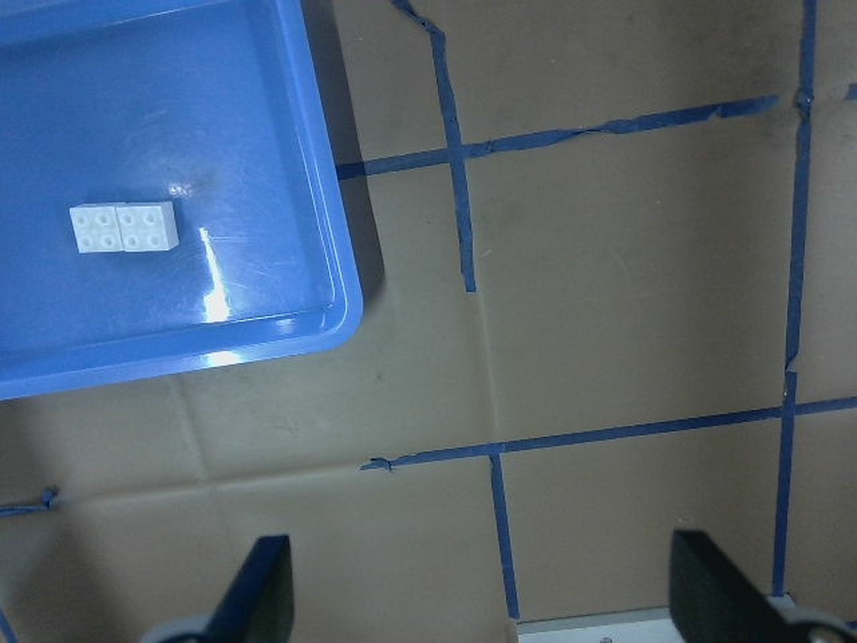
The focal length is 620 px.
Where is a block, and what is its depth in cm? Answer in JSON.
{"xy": [147, 224], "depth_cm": 43.5}
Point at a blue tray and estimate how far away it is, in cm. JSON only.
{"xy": [180, 101], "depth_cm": 42.4}
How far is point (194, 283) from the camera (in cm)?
47.0
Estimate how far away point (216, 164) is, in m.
0.44
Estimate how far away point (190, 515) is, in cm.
54.4
